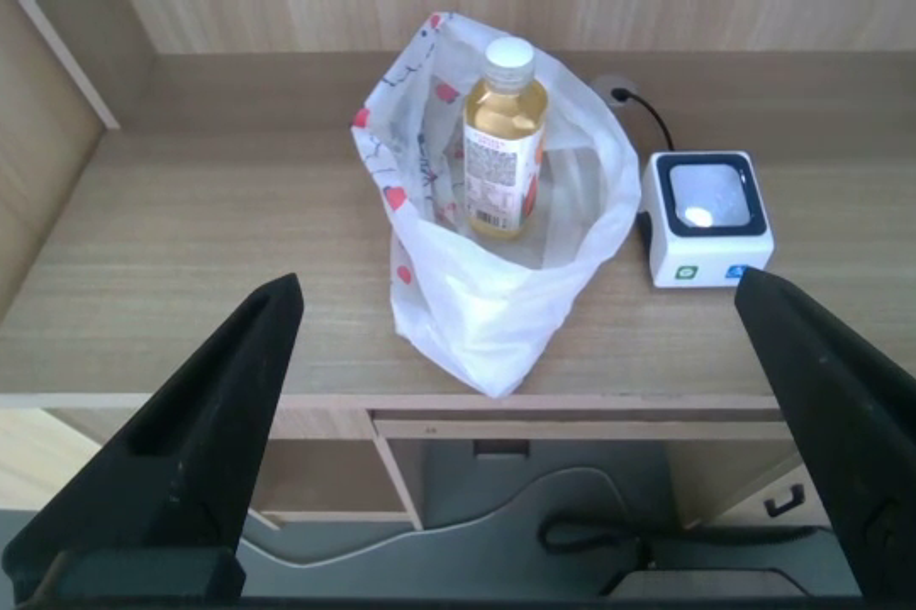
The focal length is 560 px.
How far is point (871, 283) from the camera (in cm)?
51.9
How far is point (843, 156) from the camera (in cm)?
60.9
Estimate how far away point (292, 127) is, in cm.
62.5
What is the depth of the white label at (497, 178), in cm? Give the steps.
Actual size ~ 6.2 cm
Edge pixels: (465, 177), (536, 180)
Size in pixels = sqrt((536 - 465)**2 + (180 - 177)**2) = 71 px
Distance from the camera = focal length * actual size / size in pixels = 560 * 6.2 / 71 = 48.9 cm
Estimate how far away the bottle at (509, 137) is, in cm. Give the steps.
Actual size ~ 6.4 cm
Edge pixels: (463, 133), (542, 141)
Size in pixels = sqrt((542 - 463)**2 + (141 - 133)**2) = 79 px
Distance from the camera = focal length * actual size / size in pixels = 560 * 6.4 / 79 = 45.4 cm
